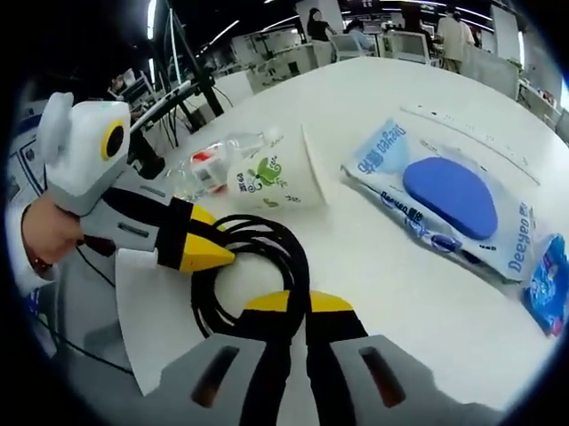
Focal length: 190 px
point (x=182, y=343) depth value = 12 cm
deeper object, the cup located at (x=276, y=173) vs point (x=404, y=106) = point (x=404, y=106)
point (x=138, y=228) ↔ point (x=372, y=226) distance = 18 cm
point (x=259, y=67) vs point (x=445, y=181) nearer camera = point (x=445, y=181)
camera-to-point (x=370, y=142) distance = 17 cm
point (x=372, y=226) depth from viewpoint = 15 cm
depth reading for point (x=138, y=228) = 10 cm
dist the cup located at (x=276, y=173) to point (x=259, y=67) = 490 cm
